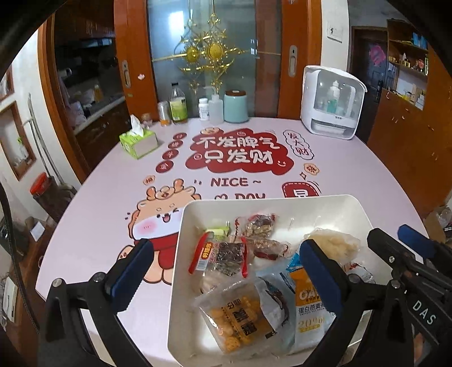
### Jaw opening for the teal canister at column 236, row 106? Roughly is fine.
About 4 inches.

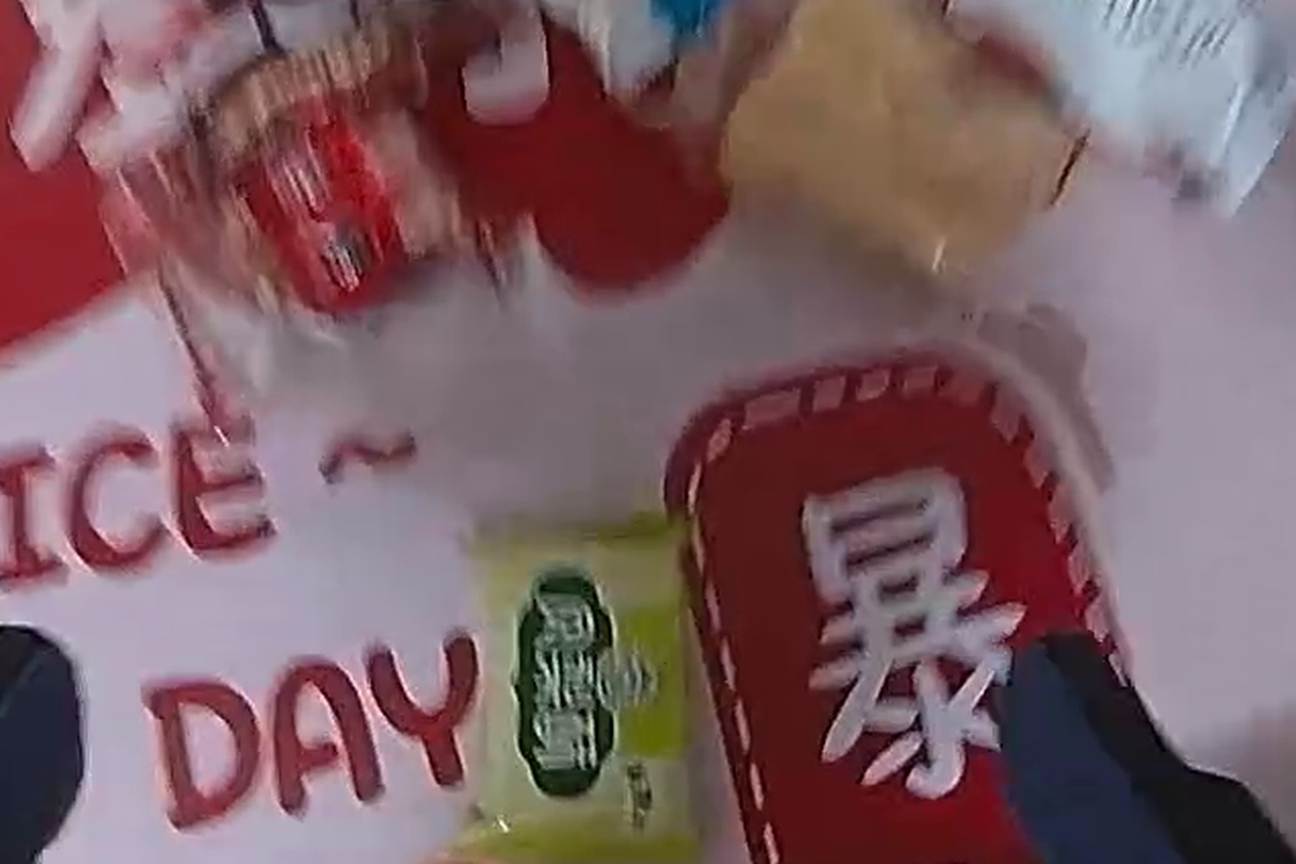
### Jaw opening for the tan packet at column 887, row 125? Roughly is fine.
About 3 inches.

